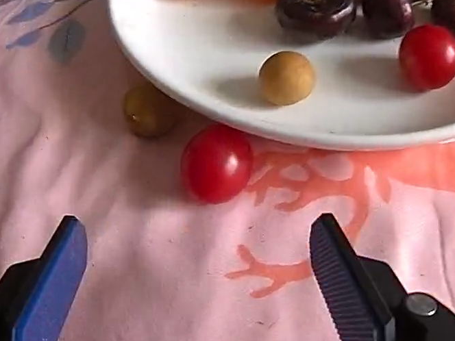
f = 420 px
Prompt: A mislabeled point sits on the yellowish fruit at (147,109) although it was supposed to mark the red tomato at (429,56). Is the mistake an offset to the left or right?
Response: left

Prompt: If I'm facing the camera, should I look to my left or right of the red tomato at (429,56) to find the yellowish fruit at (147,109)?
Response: right

